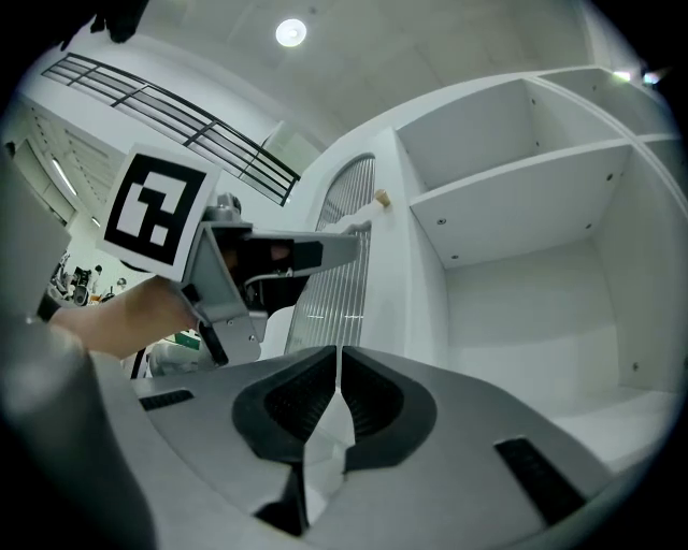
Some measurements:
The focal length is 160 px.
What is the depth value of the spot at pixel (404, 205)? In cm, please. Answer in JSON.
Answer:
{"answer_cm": 21.9}
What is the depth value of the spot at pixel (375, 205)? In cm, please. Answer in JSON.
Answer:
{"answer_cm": 26.3}
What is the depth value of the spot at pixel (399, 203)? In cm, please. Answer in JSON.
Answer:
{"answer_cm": 22.7}
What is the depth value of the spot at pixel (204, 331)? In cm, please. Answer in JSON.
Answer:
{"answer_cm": 9.5}
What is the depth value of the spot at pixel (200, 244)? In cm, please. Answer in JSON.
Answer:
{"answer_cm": 6.7}
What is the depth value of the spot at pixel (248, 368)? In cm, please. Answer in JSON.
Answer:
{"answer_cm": 6.5}
